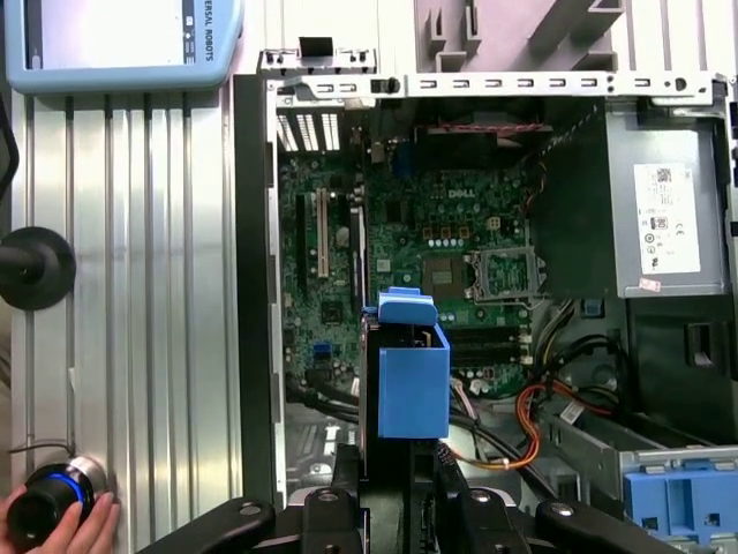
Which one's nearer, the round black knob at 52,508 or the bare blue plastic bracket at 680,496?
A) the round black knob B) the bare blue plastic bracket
B
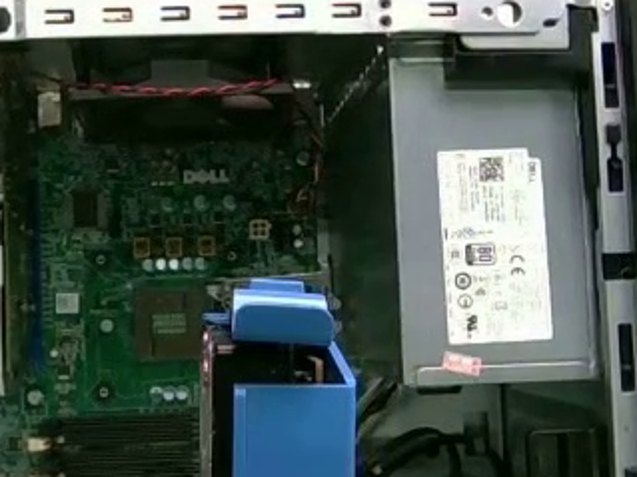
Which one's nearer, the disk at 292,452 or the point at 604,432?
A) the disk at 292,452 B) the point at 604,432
A
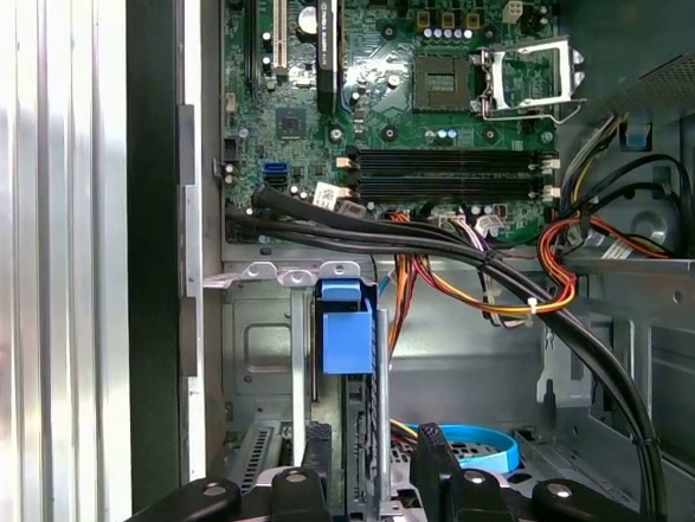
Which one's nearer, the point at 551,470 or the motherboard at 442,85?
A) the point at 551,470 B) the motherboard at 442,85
A
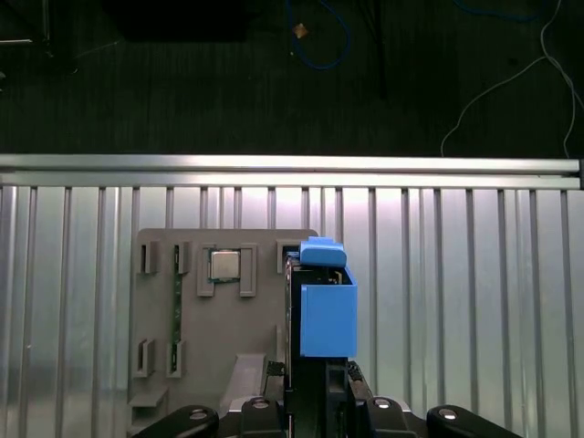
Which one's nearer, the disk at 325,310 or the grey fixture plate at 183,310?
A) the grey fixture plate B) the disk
B
